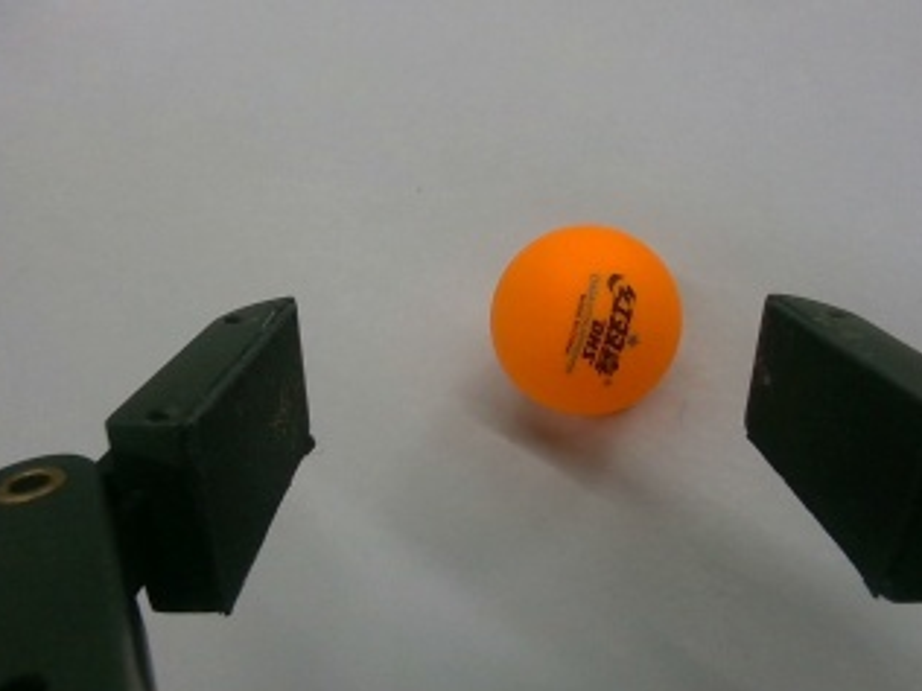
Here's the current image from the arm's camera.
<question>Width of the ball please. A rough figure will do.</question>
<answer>Edge to edge, the ball spans 4 cm.</answer>
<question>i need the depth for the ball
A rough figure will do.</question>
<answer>Measured from the camera, the ball is 12 cm away.</answer>
